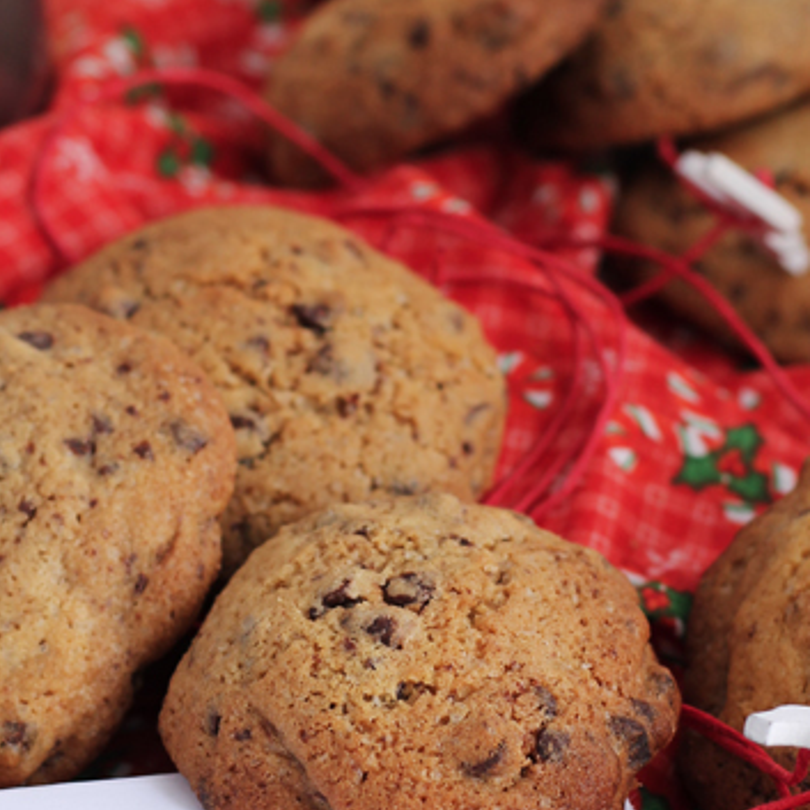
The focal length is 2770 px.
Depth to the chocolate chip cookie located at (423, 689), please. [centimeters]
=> approximately 35.6 centimeters
